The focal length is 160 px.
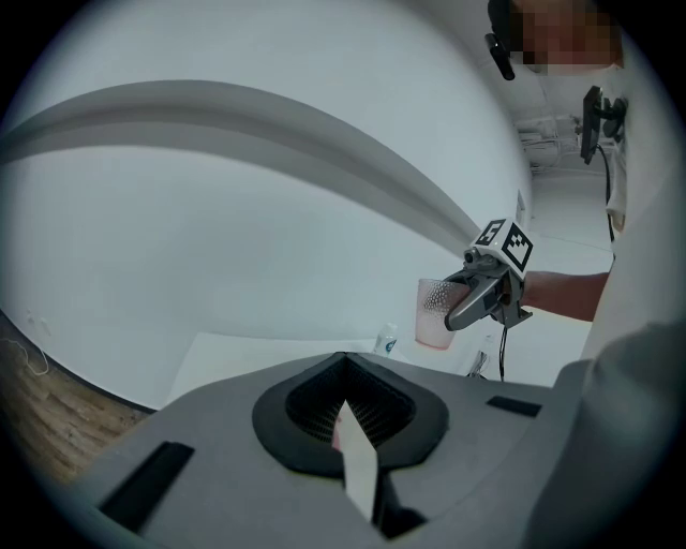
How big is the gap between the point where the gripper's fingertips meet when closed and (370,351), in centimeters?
59.2

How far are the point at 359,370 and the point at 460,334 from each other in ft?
5.459

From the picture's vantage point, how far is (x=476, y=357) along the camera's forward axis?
158.1cm

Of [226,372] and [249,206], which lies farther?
[249,206]

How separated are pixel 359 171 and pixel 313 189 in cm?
19.9

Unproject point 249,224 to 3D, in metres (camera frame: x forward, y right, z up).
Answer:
(0.453, -0.297, 0.158)

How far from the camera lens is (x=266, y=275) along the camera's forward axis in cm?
51.0

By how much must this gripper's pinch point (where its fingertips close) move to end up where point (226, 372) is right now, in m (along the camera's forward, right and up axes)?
(0.217, -0.311, -0.200)

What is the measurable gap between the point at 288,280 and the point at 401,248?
50.9 cm

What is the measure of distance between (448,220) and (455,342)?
3.689 ft

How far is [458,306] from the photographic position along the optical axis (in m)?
0.184

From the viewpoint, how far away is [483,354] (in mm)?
1517

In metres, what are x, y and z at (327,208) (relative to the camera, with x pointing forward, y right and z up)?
(0.543, -0.058, 0.234)

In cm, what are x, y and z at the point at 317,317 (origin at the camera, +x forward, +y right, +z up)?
(62.6, -10.3, -17.1)

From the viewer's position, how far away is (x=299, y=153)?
456 mm

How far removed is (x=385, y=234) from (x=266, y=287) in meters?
0.512

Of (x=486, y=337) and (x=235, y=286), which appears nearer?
(x=235, y=286)

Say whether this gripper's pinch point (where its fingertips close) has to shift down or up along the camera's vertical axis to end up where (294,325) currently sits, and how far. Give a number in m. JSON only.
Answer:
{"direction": "down", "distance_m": 0.140}

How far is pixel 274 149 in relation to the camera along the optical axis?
42.2cm

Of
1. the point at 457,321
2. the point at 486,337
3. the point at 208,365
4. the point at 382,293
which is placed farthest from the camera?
the point at 486,337

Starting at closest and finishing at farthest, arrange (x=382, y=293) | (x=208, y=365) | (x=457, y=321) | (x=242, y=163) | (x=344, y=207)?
(x=457, y=321) → (x=208, y=365) → (x=242, y=163) → (x=344, y=207) → (x=382, y=293)

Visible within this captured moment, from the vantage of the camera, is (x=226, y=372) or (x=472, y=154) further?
(x=472, y=154)

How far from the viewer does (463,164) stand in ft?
1.867

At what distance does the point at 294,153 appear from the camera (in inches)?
17.73

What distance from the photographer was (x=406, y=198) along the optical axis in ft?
2.194

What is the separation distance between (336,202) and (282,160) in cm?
23.1

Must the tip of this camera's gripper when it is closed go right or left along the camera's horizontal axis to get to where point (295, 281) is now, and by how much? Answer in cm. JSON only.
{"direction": "left", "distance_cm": 17.9}
